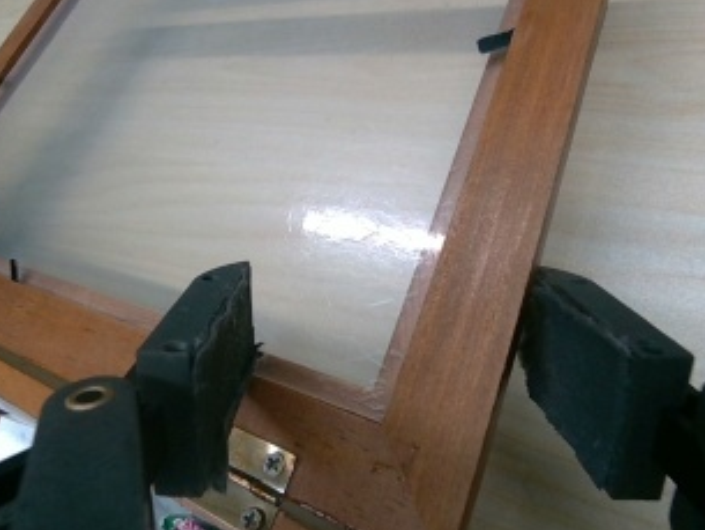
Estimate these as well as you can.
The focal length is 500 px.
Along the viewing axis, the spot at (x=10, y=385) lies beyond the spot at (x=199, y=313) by 4.6 centimetres.
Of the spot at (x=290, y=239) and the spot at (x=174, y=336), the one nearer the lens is the spot at (x=174, y=336).
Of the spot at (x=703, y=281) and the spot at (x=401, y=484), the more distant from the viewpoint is the spot at (x=703, y=281).
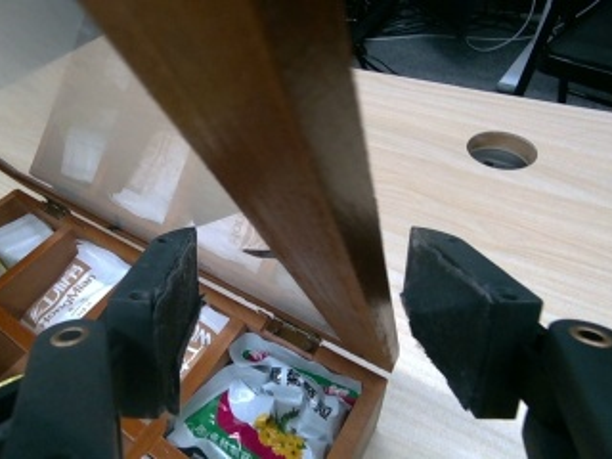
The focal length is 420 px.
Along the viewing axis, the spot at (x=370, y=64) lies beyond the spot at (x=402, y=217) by 139.4 centimetres.
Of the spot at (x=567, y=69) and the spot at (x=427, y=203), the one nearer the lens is the spot at (x=427, y=203).
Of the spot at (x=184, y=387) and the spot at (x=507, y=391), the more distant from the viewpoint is the spot at (x=184, y=387).
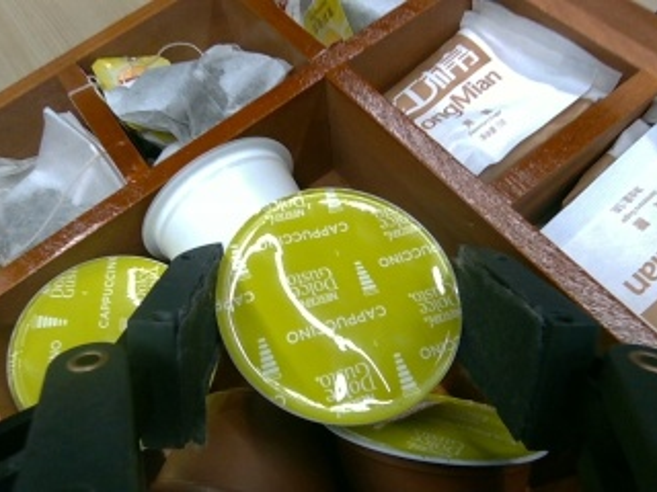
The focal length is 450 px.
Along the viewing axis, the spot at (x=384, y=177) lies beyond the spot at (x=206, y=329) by 6.1 centimetres.
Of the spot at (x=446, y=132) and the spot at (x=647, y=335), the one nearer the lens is the spot at (x=647, y=335).
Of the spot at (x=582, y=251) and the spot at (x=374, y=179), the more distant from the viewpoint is the spot at (x=374, y=179).
